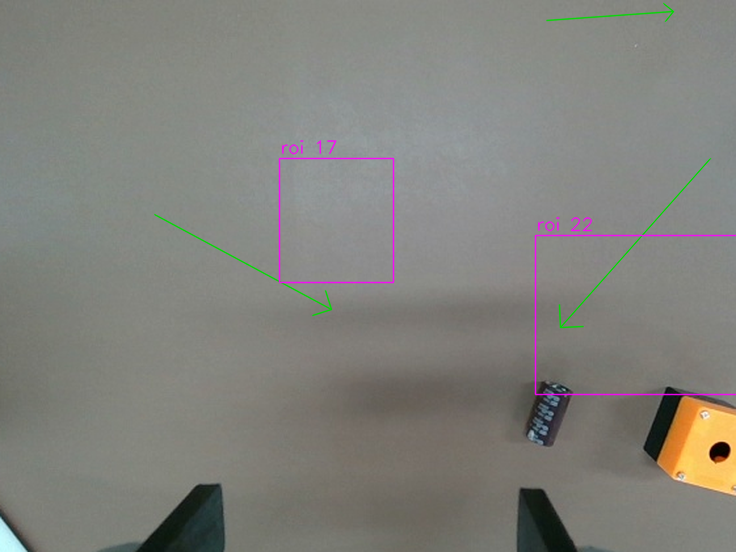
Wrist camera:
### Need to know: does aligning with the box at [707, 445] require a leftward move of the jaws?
Nope

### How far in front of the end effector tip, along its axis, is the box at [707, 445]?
About 30.4 cm

